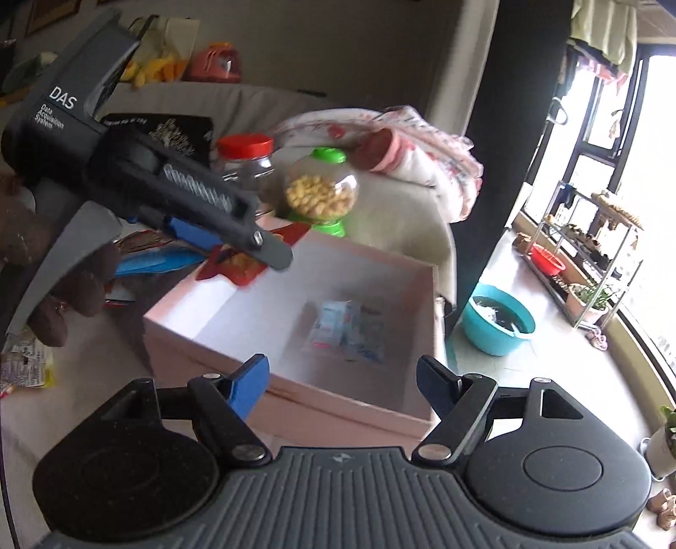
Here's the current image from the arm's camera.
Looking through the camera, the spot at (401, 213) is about 0.397 m away.
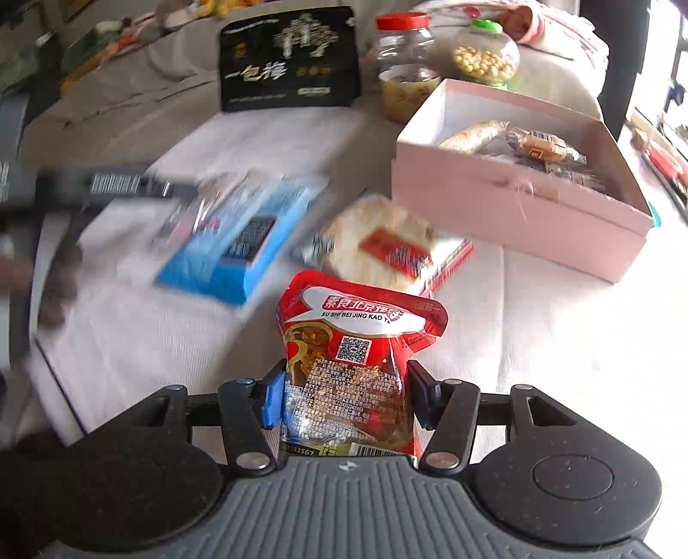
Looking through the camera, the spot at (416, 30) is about 0.270 m away.
